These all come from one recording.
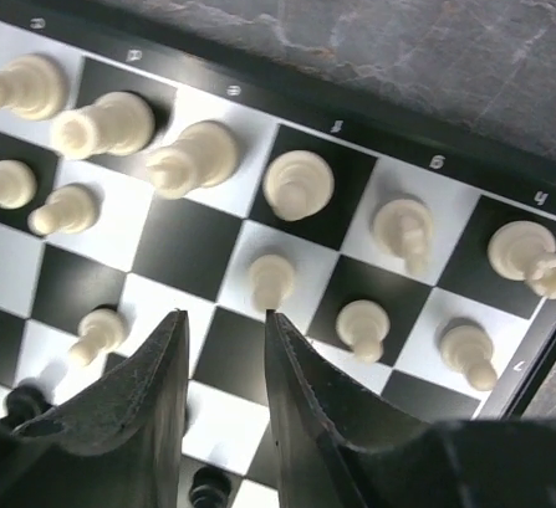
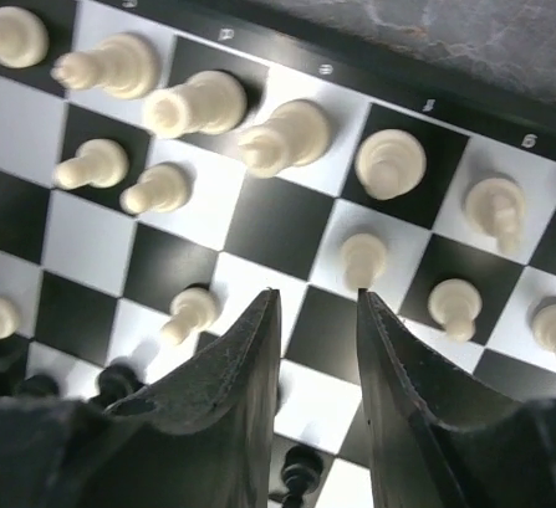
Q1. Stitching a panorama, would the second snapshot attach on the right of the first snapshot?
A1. No

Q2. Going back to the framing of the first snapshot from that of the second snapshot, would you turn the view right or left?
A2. Right

